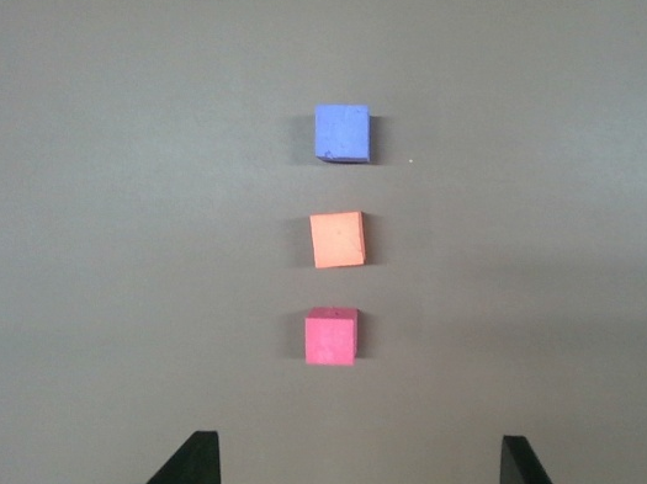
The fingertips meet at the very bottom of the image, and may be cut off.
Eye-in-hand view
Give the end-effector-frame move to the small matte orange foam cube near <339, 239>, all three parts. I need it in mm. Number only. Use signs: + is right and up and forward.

-51, 77, 413

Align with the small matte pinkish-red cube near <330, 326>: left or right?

left

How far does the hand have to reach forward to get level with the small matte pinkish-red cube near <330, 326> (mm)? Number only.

425

